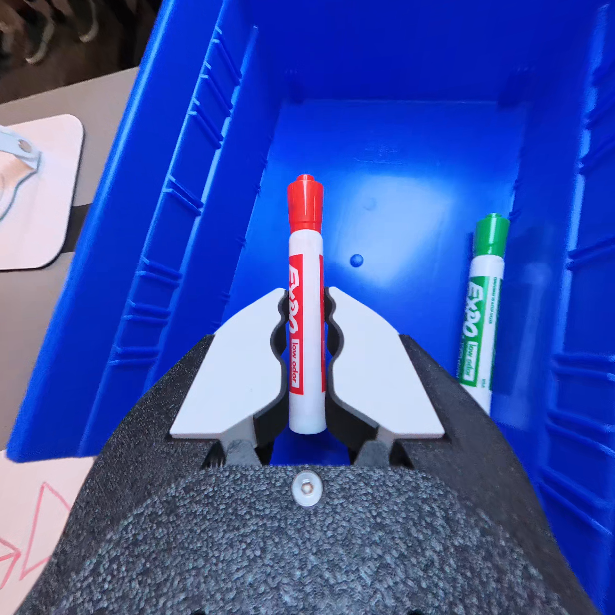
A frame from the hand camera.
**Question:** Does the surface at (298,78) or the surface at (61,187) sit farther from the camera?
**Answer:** The farther one is the surface at (61,187).

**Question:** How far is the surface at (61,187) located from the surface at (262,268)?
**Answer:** Estimated: 0.236 m.

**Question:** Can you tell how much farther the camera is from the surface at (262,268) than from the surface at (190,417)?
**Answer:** Close to 0.135 m.

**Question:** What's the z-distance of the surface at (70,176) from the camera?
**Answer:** Estimated at 0.259 m.

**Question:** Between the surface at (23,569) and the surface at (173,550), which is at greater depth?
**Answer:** Probably the surface at (23,569).

